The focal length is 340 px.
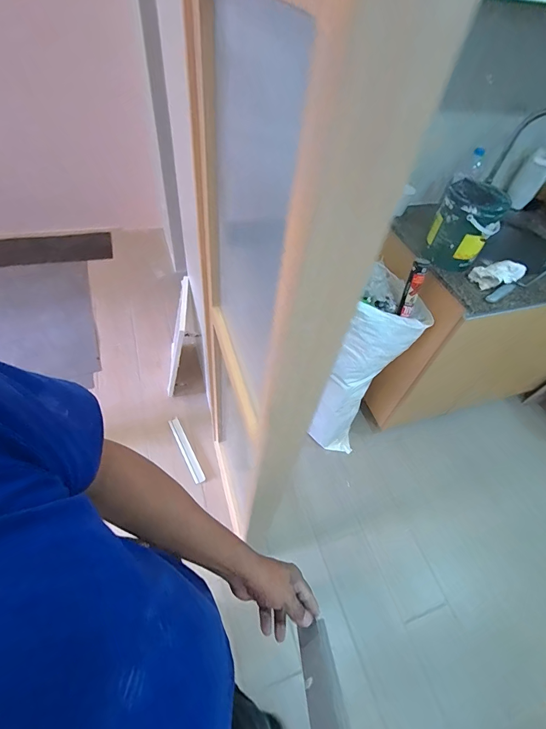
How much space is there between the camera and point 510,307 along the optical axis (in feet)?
3.370

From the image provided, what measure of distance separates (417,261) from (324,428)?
2.605 feet

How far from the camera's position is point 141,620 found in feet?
0.774

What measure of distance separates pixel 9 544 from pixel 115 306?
82.15 inches

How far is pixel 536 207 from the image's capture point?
139.6 centimetres

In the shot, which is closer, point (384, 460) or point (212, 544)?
point (212, 544)

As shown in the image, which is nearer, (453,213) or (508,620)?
(453,213)

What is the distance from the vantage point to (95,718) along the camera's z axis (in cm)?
17.9

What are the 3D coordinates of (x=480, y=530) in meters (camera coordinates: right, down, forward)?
(0.822, 0.657, 1.354)

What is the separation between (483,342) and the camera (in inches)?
64.66

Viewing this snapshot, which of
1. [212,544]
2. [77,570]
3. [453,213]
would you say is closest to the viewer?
[77,570]

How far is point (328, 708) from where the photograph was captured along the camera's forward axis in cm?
40.9

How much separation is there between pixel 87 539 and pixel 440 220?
1.176 metres

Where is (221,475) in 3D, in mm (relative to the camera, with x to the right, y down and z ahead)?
(-226, 485, 1492)

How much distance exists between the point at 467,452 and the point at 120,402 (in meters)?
1.597

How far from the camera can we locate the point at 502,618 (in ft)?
3.912

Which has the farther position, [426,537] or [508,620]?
[426,537]

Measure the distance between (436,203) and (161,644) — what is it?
158.8cm

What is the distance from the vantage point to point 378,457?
62.63 inches

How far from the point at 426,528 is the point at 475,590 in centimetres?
24.7

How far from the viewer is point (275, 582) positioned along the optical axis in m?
0.478

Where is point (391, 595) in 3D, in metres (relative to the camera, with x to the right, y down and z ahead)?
(0.462, 0.899, 1.329)

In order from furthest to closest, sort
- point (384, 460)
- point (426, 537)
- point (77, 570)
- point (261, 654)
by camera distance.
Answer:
1. point (384, 460)
2. point (426, 537)
3. point (261, 654)
4. point (77, 570)
